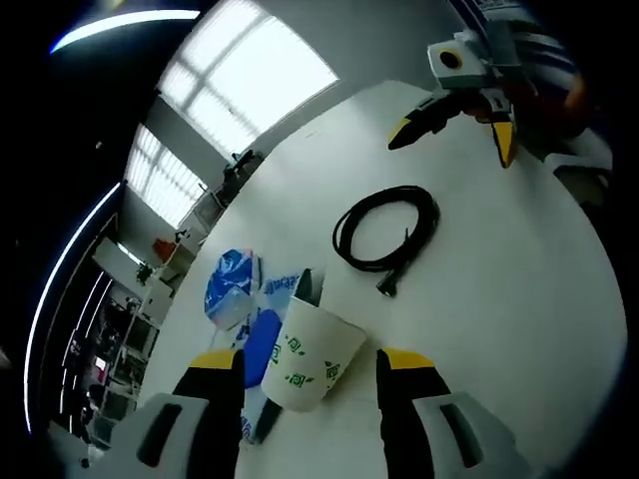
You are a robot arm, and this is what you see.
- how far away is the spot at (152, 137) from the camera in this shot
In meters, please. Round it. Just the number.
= 2.46
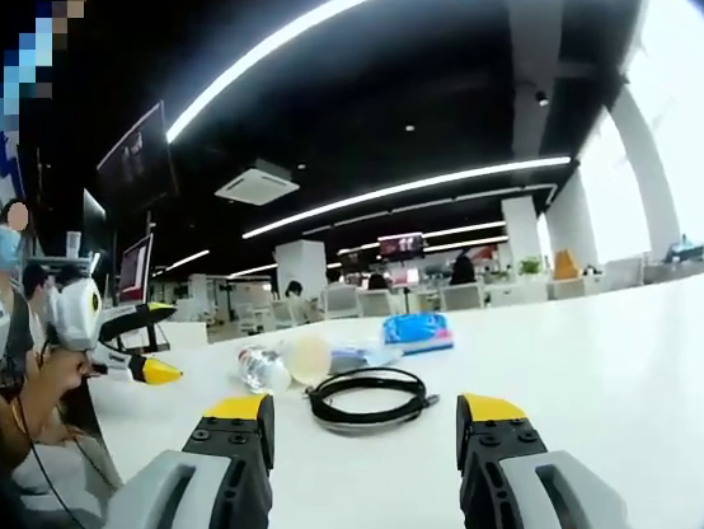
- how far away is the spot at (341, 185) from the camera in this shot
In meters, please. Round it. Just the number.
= 4.67
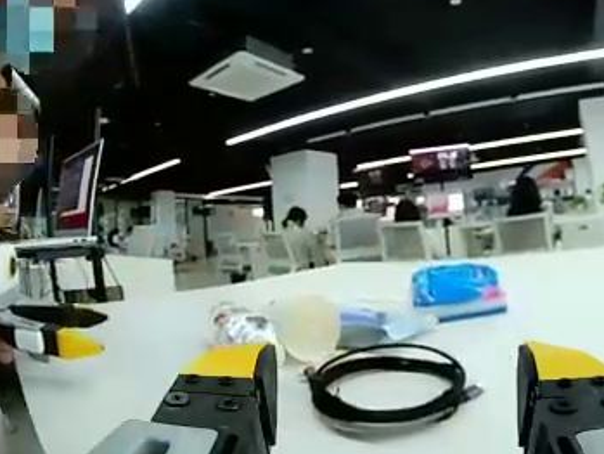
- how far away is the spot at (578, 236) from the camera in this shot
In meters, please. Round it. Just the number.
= 2.70
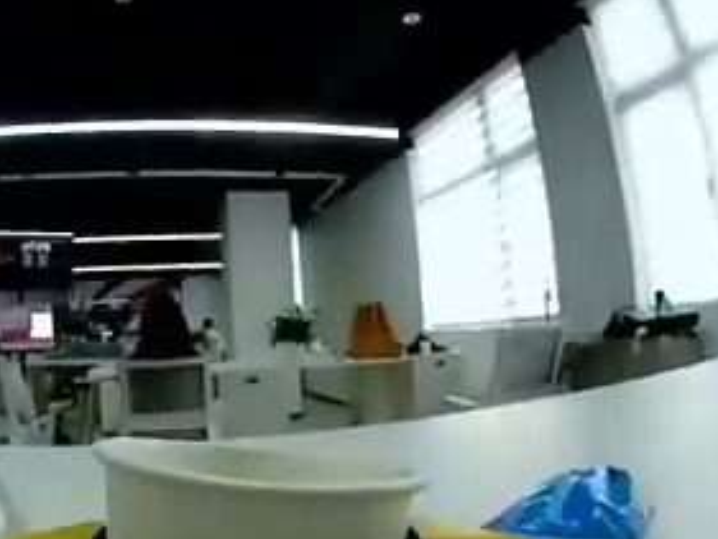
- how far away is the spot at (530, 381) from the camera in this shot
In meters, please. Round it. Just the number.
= 2.64
